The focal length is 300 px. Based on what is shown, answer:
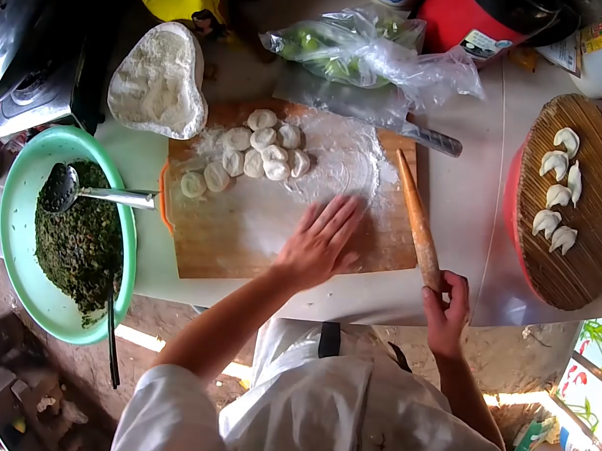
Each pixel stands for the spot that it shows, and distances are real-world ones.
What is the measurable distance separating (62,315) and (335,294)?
1.770ft

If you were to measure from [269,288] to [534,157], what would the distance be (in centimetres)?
42.4

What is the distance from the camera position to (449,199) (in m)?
0.48

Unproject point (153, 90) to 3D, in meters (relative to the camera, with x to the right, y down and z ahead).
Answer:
(-0.237, -0.218, 0.403)

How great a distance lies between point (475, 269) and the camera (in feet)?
1.61

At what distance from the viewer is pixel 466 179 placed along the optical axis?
0.48m

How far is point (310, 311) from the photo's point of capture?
1.669ft

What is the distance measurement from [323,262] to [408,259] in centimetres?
15.1

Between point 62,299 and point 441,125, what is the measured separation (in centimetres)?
79.6

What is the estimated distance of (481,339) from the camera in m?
1.29

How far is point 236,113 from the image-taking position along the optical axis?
17.54 inches

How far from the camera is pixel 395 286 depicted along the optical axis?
49.1cm

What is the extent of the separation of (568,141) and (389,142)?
0.986 ft

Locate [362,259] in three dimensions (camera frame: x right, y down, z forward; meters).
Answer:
(0.098, 0.054, 0.472)

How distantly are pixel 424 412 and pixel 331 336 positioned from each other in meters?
0.24

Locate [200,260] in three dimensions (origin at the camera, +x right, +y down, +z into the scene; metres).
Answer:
(-0.165, 0.057, 0.473)

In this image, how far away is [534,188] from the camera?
33.3 centimetres

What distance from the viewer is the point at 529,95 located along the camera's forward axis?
0.45 meters
